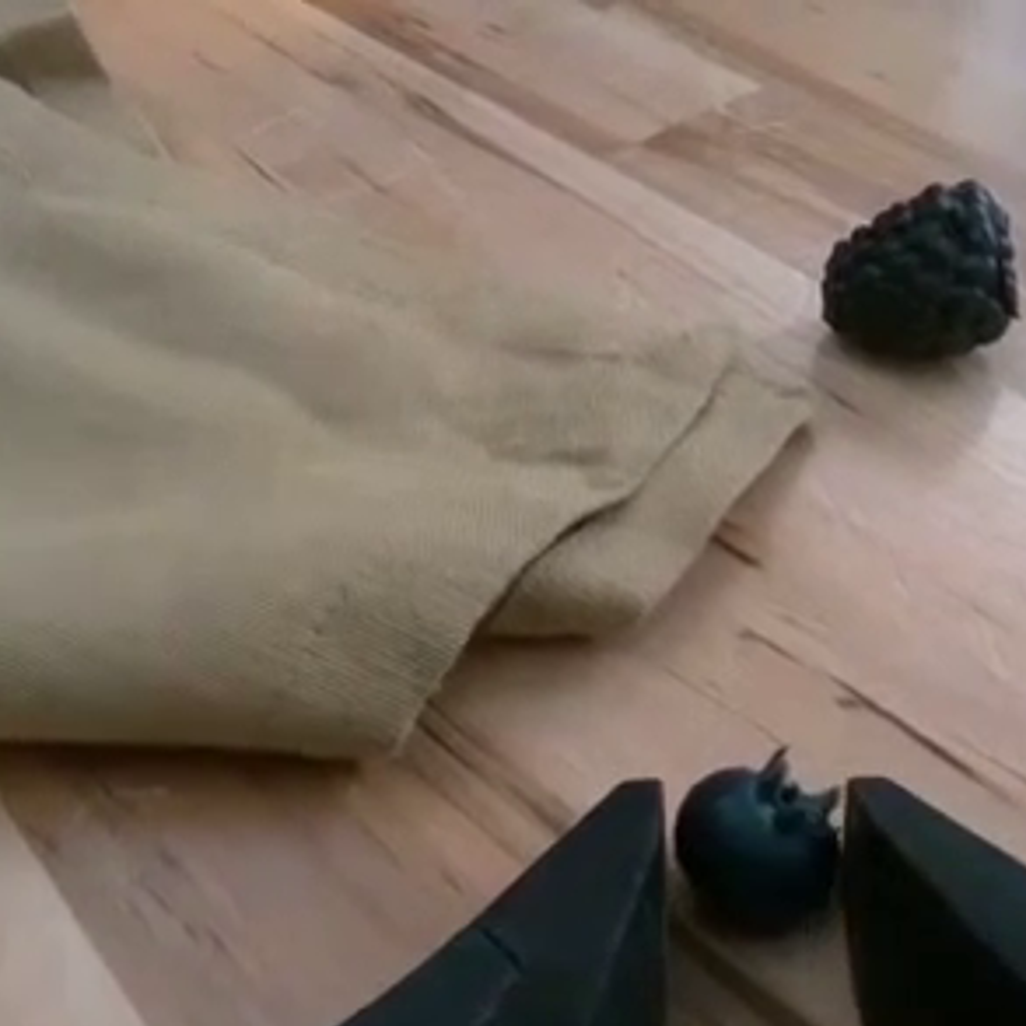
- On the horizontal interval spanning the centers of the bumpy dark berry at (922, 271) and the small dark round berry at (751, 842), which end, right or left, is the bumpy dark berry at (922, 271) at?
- Right.
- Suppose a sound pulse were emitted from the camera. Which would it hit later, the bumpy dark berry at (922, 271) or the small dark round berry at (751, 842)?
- The bumpy dark berry.
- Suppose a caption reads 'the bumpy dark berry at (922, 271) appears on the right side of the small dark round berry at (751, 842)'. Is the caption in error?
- No.
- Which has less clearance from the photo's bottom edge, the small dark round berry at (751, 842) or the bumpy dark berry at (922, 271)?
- The small dark round berry.
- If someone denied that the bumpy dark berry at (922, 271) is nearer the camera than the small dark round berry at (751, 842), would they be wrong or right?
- Right.
